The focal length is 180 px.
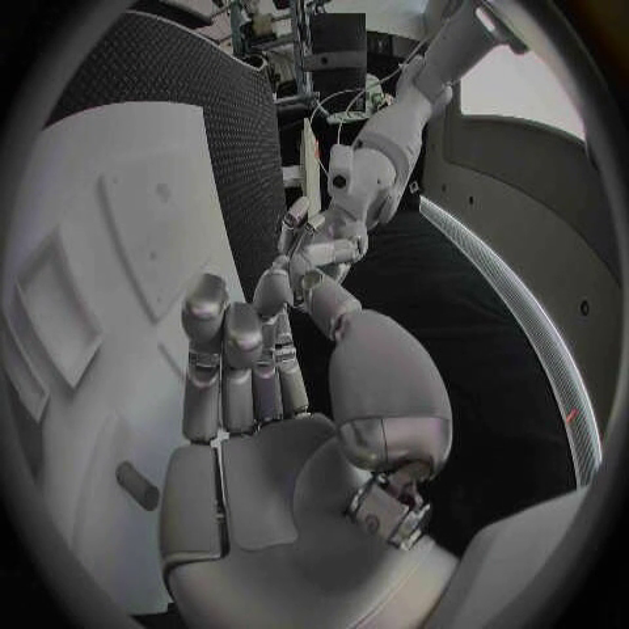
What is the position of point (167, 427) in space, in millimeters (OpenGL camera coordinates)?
(-126, -81, -111)

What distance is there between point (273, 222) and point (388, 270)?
963mm

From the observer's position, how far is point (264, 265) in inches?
14.57

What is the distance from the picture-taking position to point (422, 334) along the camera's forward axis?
2.506 ft

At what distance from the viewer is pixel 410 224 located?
1.67m

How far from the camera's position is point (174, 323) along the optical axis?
5.12 inches

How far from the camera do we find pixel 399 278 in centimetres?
107.1

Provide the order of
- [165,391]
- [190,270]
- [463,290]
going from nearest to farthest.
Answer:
1. [165,391]
2. [190,270]
3. [463,290]

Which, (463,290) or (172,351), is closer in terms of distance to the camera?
(172,351)

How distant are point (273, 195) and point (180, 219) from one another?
33.1cm

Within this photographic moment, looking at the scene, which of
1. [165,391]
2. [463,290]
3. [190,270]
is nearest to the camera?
[165,391]

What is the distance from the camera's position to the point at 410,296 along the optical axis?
94.6cm

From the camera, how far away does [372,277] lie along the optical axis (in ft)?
3.65

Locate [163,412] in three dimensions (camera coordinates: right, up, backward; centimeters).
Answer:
(-12.7, -6.8, -11.0)

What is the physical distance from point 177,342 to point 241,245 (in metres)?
0.17

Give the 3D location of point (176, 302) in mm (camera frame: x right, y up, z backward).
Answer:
(-122, 8, -132)

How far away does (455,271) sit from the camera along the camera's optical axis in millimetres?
1053

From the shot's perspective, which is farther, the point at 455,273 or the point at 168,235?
the point at 455,273

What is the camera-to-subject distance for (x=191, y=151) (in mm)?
127

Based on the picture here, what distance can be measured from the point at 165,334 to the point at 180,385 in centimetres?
4.3

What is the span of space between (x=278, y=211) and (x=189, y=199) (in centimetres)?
36.0

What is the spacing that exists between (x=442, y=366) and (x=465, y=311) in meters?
0.43

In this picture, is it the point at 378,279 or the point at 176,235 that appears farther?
the point at 378,279
